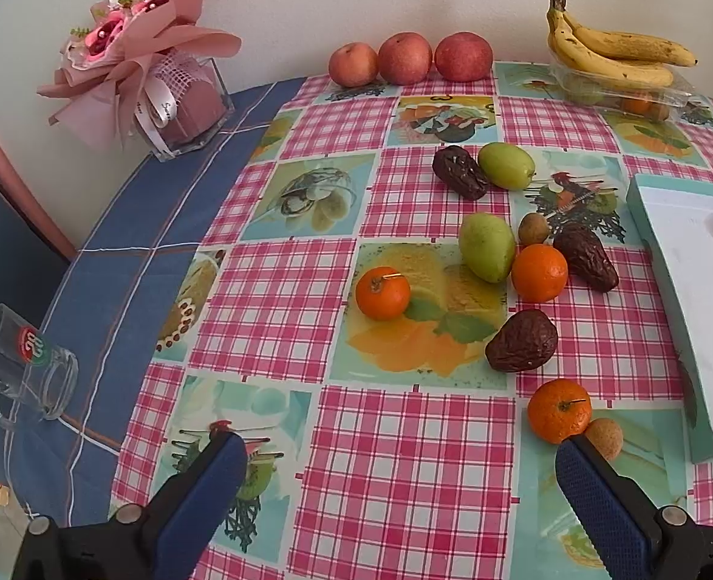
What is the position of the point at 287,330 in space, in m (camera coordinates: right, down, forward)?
(-0.050, 0.028, 0.263)

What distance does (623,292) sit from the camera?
21.2cm

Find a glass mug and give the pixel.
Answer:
(25,368)

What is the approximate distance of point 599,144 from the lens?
0.293 metres

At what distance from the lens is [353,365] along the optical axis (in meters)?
0.235

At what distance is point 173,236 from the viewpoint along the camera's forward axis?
0.376 m

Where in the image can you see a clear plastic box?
[623,95]

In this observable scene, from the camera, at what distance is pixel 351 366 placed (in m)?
0.235

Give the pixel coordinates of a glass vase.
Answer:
(215, 107)

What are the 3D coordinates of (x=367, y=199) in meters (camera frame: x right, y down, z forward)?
(0.009, -0.079, 0.323)

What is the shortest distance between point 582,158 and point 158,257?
43.8 centimetres

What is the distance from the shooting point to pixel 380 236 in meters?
0.292

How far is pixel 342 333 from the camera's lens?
0.821 ft

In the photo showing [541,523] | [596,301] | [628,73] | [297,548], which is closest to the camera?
[541,523]

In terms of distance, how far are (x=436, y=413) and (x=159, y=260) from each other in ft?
1.049

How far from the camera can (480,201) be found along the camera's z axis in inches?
11.47

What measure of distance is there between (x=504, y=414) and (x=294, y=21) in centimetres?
60.4

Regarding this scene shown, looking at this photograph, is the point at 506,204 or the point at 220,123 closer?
the point at 506,204

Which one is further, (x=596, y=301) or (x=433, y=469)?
(x=596, y=301)

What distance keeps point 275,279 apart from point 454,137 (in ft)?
0.725
